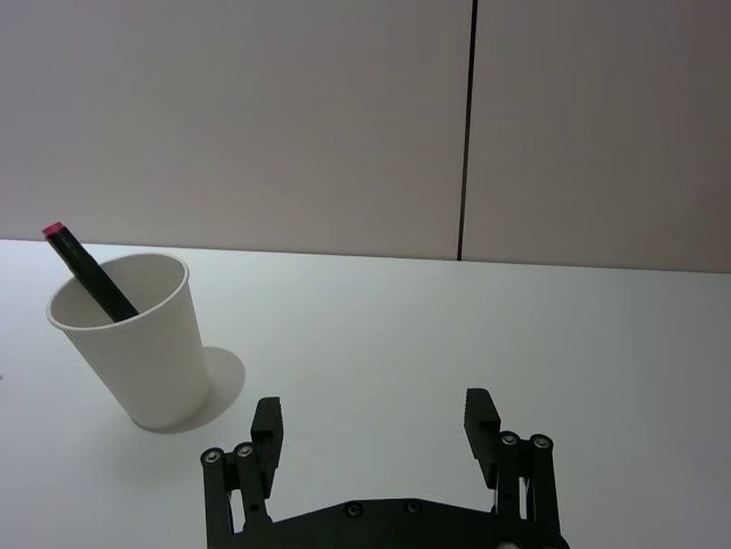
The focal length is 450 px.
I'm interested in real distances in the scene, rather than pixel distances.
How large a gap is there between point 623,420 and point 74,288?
40.3 centimetres

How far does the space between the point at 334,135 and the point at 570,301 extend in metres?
0.28

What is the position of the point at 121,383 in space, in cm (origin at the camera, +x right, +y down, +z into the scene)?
(-16.2, 7.3, 30.0)

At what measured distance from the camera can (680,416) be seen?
326 millimetres

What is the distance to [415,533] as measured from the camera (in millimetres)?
105

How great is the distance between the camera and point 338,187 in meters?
0.48

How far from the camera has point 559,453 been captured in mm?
308

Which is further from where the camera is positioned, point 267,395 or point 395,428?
point 267,395

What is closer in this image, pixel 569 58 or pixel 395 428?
pixel 395 428

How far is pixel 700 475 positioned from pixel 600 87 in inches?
11.90

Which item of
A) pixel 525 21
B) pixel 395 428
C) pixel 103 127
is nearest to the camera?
pixel 395 428

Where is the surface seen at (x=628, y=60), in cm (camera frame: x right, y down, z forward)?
(21.5, -17.4, 36.1)

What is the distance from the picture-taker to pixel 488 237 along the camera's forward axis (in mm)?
481

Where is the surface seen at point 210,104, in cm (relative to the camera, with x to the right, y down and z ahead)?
(-15.2, -17.0, 44.6)

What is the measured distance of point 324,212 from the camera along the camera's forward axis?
1.634 ft

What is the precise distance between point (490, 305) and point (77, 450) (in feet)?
1.21

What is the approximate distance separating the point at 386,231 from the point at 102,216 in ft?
1.16

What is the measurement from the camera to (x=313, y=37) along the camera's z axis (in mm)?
393

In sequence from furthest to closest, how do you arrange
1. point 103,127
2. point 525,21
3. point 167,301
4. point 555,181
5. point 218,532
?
point 103,127
point 555,181
point 525,21
point 167,301
point 218,532

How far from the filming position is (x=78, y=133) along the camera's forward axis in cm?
48.9

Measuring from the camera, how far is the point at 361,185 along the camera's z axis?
18.56 inches

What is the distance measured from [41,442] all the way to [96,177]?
308 millimetres
